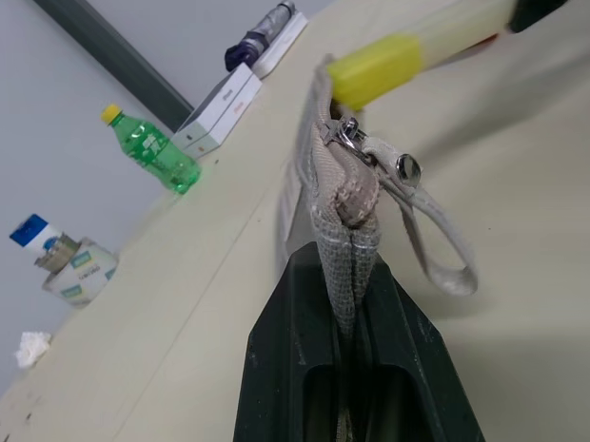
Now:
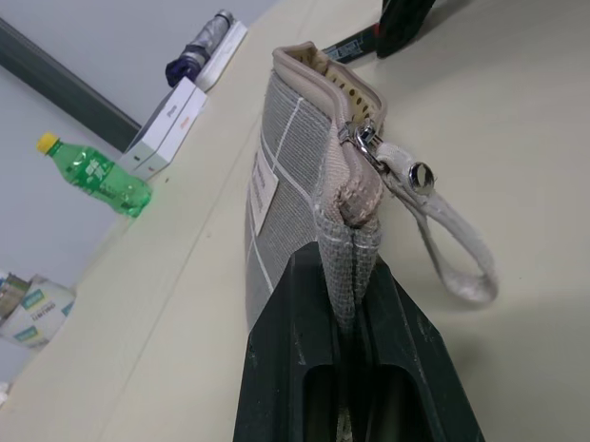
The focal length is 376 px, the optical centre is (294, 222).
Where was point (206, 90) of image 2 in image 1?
[261, 78]
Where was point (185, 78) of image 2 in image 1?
[243, 64]
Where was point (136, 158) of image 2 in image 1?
[189, 137]
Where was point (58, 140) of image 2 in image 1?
[121, 112]
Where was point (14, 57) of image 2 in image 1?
[84, 29]
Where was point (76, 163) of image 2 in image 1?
[134, 135]
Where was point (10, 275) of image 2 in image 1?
[63, 234]
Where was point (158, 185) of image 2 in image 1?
[207, 166]
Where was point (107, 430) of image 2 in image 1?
[146, 389]
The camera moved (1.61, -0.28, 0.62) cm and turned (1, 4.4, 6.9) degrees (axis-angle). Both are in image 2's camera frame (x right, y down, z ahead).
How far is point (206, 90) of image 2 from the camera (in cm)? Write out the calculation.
In image 1: (261, 78)
Lens distortion: small
With the camera's turn undone = (261, 78) rotated by (-1, -4.4, -6.9) degrees = (215, 91)
Parallax in x = 215 - 206 = 9 px, too small to triangulate
Depth by eye ≈ 69.1 cm
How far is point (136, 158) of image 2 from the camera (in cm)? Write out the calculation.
In image 1: (189, 137)
Lens distortion: small
With the camera's turn undone = (189, 137) rotated by (-1, -4.4, -6.9) degrees = (148, 157)
Parallax in x = 148 - 136 = 12 px
Pixels from centre = 148 - 294 = -146 px
Depth = (focal length * move right - pixels from centre * move ahead) / parallax = (376 * 1.61 - (-146) * 0.62) / 12 = (605.36 - (-90.52)) / 12 = 695.88 / 12 = 58.0 cm
